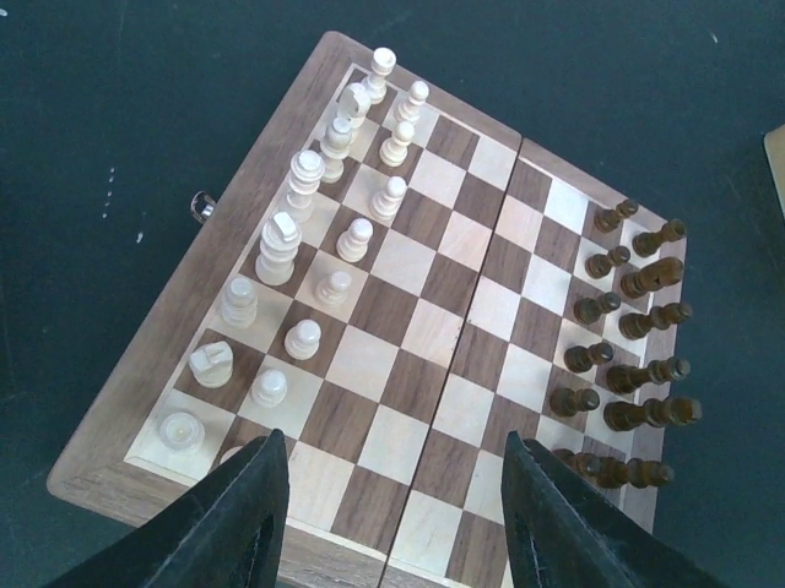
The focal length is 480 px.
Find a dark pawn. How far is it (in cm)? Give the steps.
Pixel: (579, 358)
Opposite edges: (564, 361), (612, 354)
Size in the image = √((612 − 564)² + (361 − 354)²) = 49 px
True size ≈ 2.8 cm
Distance = focal length × true size / size in the image = 480 × 2.8 / 49 = 27.4 cm
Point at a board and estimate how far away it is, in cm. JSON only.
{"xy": [401, 407], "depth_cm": 23.9}
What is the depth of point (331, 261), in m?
0.252
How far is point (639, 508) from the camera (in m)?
0.266
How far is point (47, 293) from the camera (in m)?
0.227
